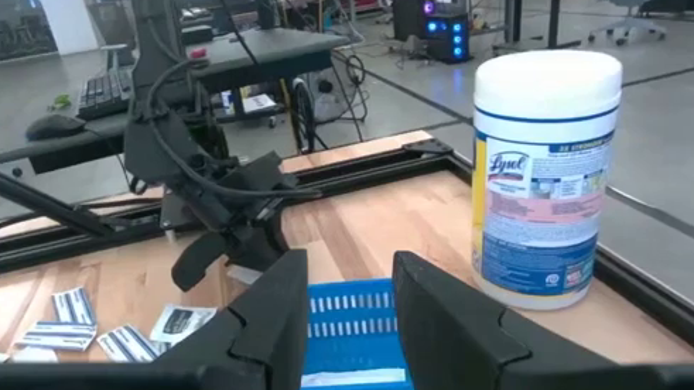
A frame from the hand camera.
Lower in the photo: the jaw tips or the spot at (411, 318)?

The spot at (411, 318) is lower in the photo.

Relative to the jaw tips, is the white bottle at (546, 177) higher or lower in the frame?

The white bottle at (546, 177) is higher in the frame.

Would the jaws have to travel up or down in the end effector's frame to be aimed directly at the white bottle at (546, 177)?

It's down.

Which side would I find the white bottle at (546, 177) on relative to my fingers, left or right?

The answer is right.

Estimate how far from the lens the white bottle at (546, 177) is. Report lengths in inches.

It's 14.0in away.

